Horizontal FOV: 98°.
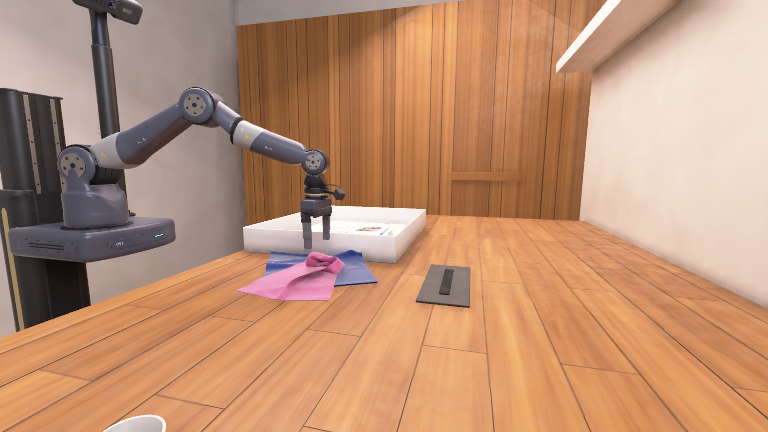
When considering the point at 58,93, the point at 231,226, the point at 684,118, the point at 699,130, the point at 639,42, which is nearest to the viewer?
the point at 699,130

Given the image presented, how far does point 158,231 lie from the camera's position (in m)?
1.038

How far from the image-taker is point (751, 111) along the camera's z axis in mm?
816

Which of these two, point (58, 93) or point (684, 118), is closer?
point (684, 118)

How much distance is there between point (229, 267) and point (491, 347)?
796 millimetres

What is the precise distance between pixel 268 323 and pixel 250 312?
7.4 centimetres

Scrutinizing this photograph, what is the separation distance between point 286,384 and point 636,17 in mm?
1645

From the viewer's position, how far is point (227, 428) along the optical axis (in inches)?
15.66

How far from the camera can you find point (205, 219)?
10.401ft

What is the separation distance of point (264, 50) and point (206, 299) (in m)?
2.598

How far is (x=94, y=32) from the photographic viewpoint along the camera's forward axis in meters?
1.050

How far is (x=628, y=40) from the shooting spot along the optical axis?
1.479 metres

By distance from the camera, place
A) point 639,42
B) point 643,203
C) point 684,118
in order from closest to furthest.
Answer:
point 684,118 < point 643,203 < point 639,42

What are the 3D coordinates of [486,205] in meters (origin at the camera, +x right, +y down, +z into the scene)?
(0.762, -0.078, 2.511)

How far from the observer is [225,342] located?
59.1cm

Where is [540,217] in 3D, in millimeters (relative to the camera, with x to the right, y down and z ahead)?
(1125, 11, 2429)

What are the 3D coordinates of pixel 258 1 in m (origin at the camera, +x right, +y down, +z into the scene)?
(-1.238, -2.117, 3.333)

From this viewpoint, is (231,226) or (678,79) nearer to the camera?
(678,79)

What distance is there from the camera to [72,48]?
81.51 inches

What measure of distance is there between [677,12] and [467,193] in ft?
5.023

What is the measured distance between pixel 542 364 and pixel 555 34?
2413 millimetres

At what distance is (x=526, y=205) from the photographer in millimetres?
2441

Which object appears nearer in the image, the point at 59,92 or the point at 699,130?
the point at 699,130
